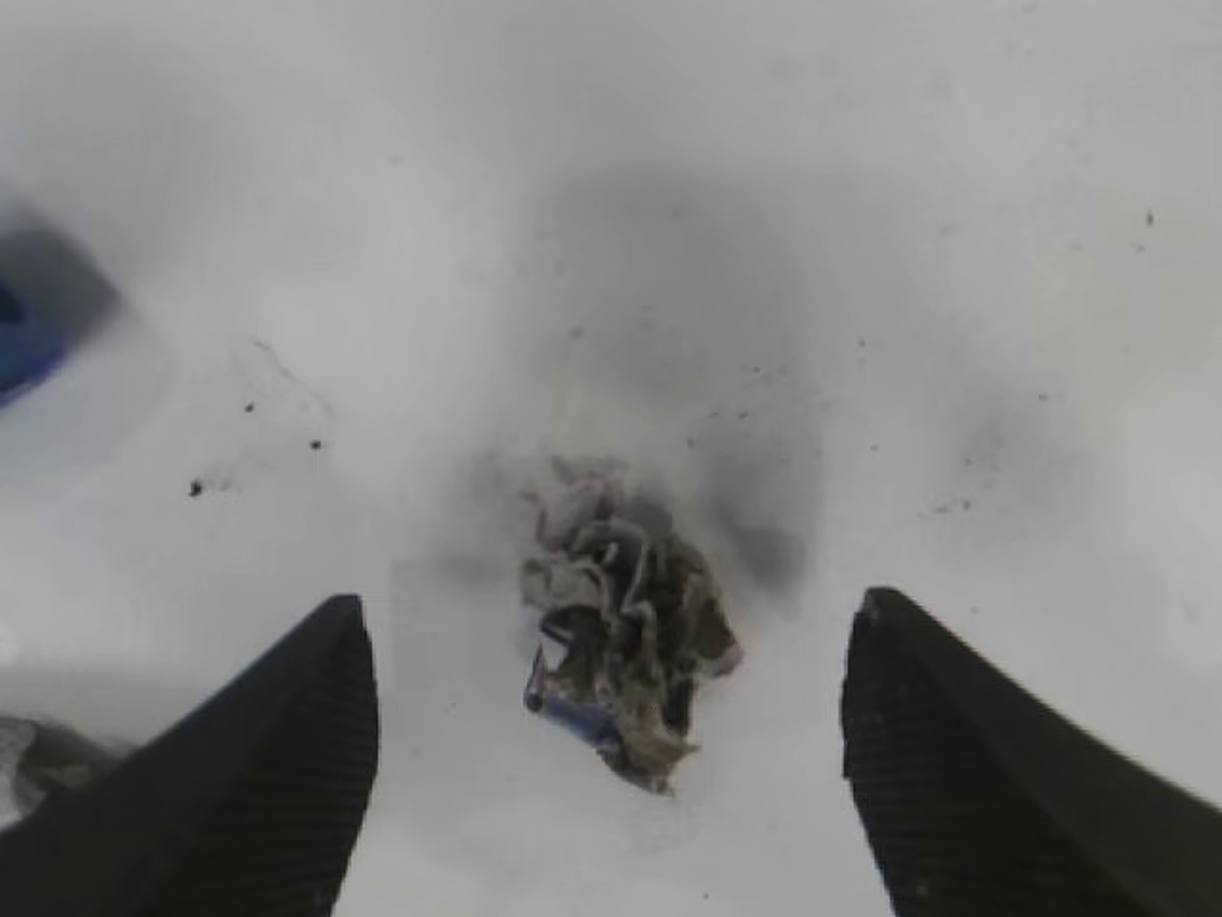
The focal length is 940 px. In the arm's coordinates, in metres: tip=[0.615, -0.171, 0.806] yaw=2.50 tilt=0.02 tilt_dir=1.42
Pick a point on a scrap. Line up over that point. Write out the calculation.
Scrap: at (619, 642)
Where the gripper would land: (605, 618)
Error right in the picture ≈ 0.001 m
Error up in the picture ≈ -0.002 m
Picture right, in the arm's axes = (cos(yaw), sin(yaw)) = (cos(2.50), sin(2.50)) = (-0.801, 0.598)
Picture up, in the arm's axes = (-sin(yaw), cos(yaw)) = (-0.598, -0.801)
Move = error right · picture right + error up · picture up = 0.001 · (-0.801, 0.598) + (-0.002) · (-0.598, -0.801) = (0.000, 0.002) m
Goal = tip + move = (0.615, -0.171) + (0.000, 0.002) = (0.615, -0.169) m
Length of the move = √(0.000² + 0.002²) = 0.002 m
Lined up before the move (within 0.02 m)? 0.002 < 0.02, so yes
